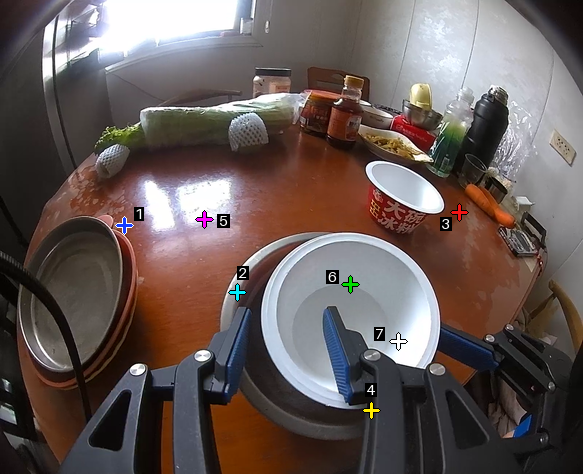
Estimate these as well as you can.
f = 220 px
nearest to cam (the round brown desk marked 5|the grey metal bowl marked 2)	grey metal bowl
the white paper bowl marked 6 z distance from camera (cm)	15.8
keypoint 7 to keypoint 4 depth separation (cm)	7.4
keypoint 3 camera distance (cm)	32.6
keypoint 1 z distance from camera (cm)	21.6
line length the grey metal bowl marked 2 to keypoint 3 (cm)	41.3
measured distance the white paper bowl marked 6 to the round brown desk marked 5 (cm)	17.0
